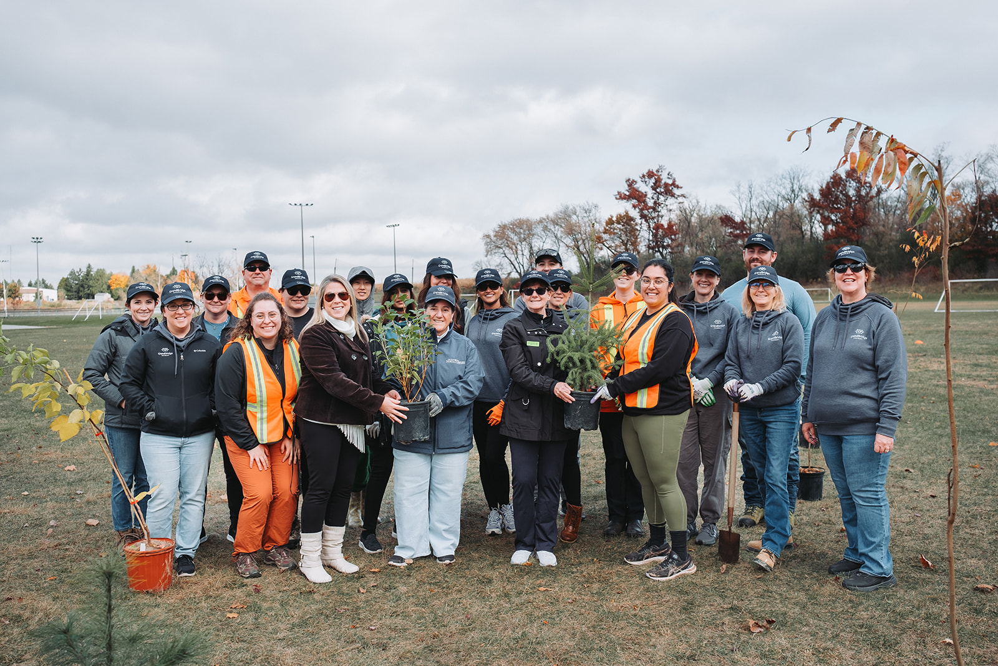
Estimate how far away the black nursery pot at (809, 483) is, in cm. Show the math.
Endpoints: (811, 466), (811, 500)
True size ≈ 31.1 cm
Apparent size = 500 - 466 = 34 px
Focal length ≈ 650 px
Distance = focal length * true size / apparent size = 650 * 31.1 / 34 = 594.6 cm
